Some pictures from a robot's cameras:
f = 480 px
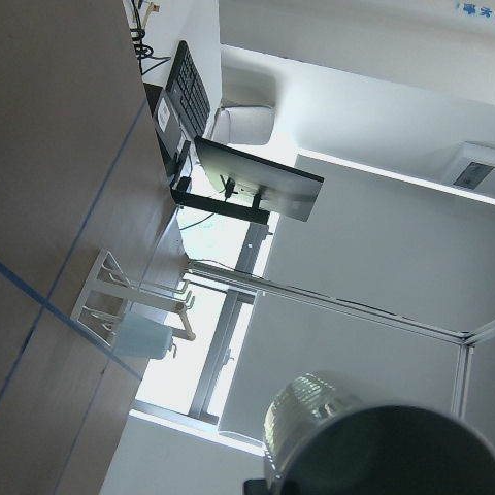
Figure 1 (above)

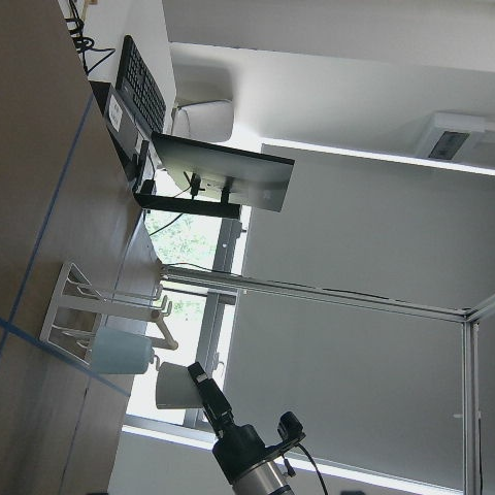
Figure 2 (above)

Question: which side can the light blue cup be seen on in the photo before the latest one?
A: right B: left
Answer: B

